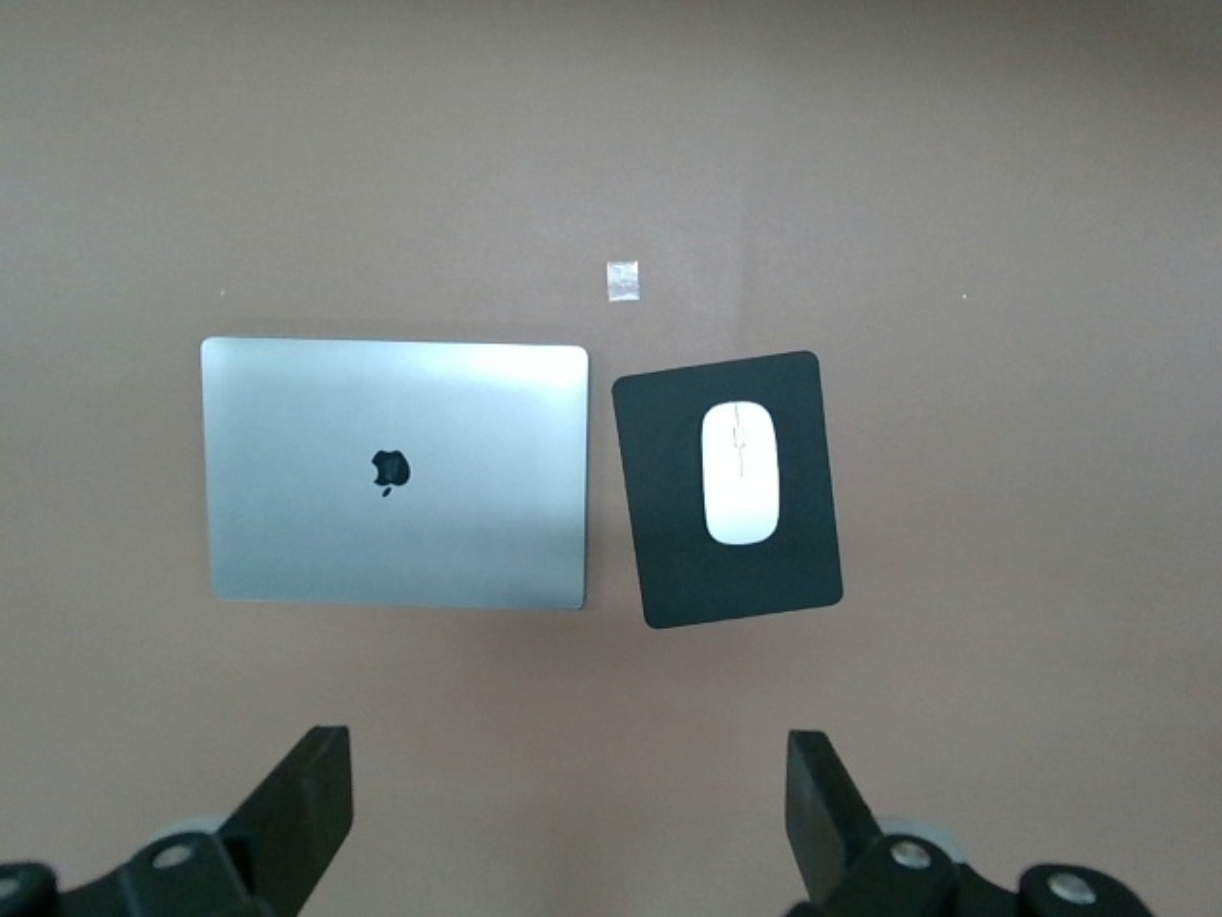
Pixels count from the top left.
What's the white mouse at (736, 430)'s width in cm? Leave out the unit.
5.9

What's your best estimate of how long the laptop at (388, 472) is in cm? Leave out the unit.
30.5

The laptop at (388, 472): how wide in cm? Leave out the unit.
21.0

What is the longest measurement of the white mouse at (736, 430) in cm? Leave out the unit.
11.3

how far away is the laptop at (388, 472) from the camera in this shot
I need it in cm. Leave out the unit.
58.4

